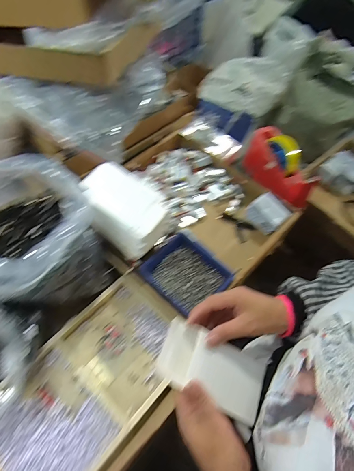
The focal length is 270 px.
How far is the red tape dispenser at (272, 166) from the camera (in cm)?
63.8
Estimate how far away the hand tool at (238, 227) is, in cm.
63.4
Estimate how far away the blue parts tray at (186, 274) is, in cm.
52.9
